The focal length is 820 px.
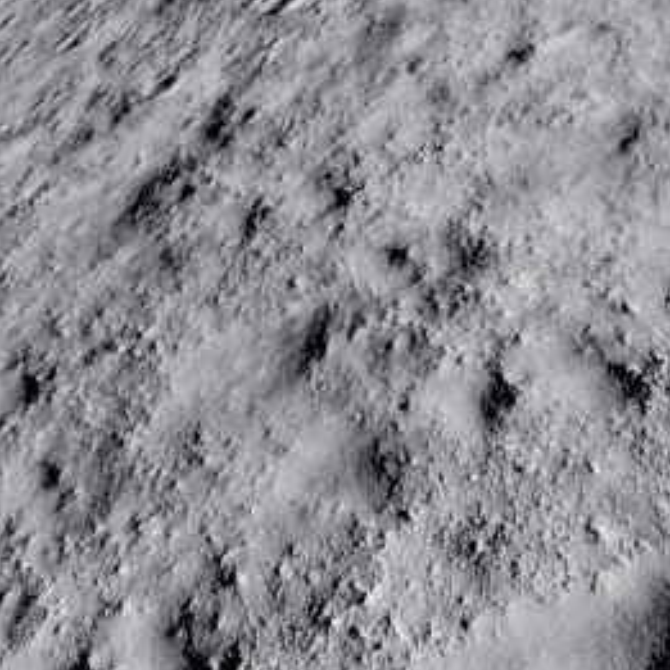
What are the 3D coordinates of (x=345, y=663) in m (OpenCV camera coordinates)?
(0.06, 2.30, 5.52)

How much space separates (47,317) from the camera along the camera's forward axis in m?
9.34

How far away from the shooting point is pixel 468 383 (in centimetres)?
724

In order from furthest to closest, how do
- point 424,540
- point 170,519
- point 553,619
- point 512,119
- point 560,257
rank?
point 512,119 > point 560,257 > point 170,519 > point 424,540 > point 553,619

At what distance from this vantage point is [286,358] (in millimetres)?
7965

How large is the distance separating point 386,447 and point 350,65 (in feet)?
22.7

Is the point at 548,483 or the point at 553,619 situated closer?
the point at 553,619

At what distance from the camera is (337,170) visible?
1018 centimetres

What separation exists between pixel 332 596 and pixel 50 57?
12345 millimetres

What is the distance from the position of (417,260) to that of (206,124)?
4.66m

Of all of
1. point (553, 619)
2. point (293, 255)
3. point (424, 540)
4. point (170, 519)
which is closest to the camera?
point (553, 619)

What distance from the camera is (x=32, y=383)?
8531mm

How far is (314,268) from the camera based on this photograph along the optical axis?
891 cm

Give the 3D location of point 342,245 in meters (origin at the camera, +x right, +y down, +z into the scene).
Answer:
(0.05, -0.92, 9.10)

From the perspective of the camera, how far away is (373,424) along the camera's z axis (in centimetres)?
710

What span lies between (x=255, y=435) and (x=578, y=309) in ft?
10.1

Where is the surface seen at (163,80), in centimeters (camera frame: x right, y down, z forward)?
(-273, -387, 1313)

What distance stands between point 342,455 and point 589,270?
295 cm

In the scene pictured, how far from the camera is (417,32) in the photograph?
1225cm

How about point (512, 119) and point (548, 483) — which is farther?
point (512, 119)

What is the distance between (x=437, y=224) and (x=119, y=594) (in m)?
5.02

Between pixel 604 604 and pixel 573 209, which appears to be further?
pixel 573 209

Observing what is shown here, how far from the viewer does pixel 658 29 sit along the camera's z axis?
10772 mm
